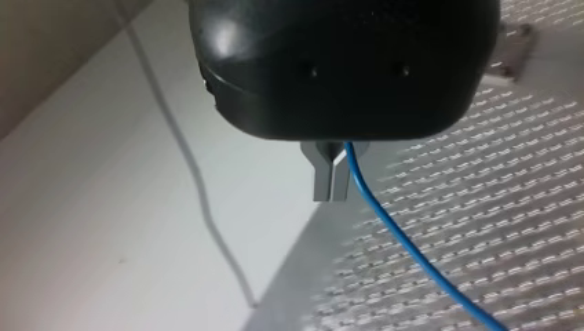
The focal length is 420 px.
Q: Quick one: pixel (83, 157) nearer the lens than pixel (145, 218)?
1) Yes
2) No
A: 2
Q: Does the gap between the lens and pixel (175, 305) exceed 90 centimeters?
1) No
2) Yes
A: 1
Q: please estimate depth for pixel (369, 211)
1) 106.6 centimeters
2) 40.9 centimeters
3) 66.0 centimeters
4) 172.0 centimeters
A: 2
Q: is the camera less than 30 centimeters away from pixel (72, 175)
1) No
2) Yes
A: 1
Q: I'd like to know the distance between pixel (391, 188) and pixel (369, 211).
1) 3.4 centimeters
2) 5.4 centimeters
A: 1
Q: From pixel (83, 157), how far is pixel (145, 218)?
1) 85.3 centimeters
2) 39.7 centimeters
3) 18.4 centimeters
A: 3
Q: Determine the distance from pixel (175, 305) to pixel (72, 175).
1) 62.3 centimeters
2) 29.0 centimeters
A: 2
